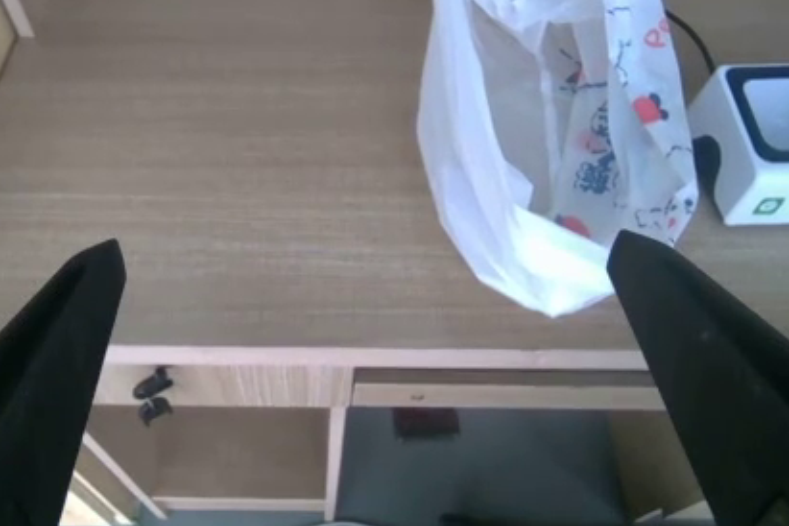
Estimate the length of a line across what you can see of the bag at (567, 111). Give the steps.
True span: about 19.5 cm
Edges: (420, 132), (682, 95)
Apparent span = sqrt((682 - 420)^2 + (132 - 95)^2) = 265 px
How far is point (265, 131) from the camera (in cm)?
52.9
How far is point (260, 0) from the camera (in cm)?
62.4
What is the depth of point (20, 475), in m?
0.084
